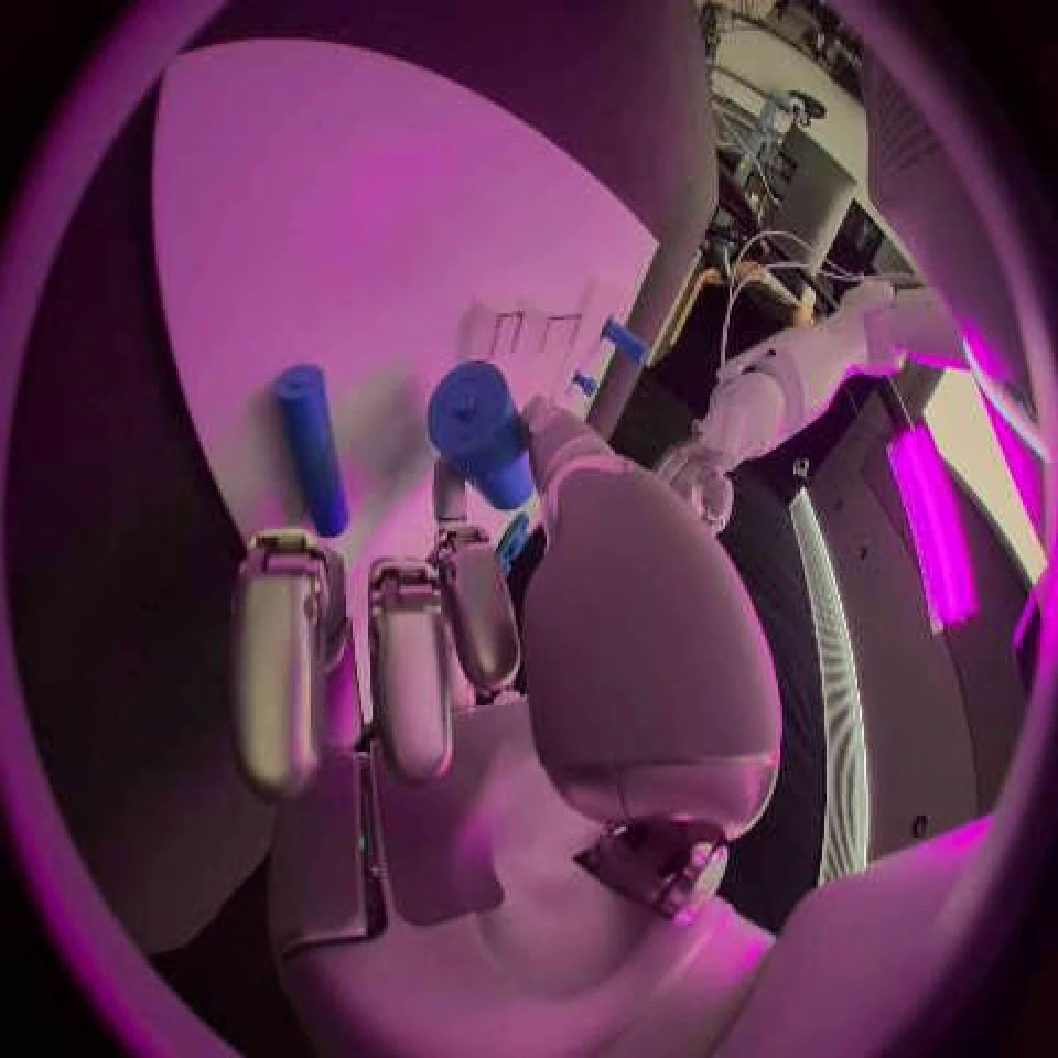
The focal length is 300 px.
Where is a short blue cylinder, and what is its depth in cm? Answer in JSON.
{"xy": [298, 391], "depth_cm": 6.2}
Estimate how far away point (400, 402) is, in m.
0.112
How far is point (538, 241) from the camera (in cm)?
12.2
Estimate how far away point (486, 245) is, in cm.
10.1
